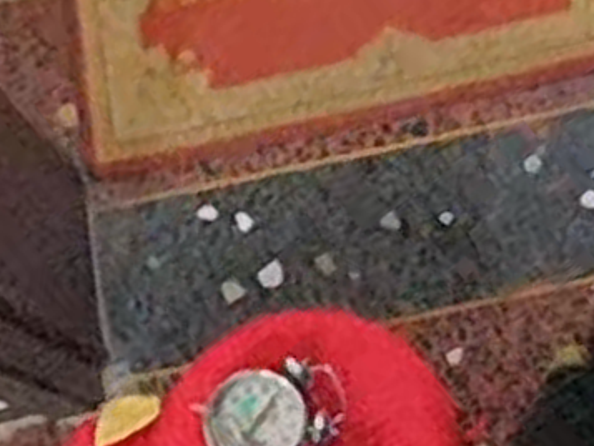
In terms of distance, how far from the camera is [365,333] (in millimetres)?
1164

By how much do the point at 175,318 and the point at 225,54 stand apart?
0.310m

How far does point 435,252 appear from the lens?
54.77 inches

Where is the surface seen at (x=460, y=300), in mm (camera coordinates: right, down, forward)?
(179, 85, 1374)

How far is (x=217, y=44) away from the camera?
1.462m

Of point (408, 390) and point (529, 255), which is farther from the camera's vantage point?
point (529, 255)

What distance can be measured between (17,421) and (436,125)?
0.566 meters

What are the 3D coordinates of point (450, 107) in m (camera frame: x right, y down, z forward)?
(0.176, -0.133, 1.433)

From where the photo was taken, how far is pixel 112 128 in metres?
1.447

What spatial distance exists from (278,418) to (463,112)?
0.502m

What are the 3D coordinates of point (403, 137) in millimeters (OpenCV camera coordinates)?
(123, -99, 1437)

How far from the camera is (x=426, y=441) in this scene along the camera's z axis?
114.4 centimetres

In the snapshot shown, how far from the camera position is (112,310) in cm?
141.6

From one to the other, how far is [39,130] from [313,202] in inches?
12.67

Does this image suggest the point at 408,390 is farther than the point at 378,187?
No

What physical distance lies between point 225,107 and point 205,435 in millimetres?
472

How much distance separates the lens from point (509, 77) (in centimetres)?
142.8

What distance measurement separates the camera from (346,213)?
1413 millimetres

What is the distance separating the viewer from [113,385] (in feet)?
4.544

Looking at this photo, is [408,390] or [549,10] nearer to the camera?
[408,390]

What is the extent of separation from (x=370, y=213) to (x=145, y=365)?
0.296m
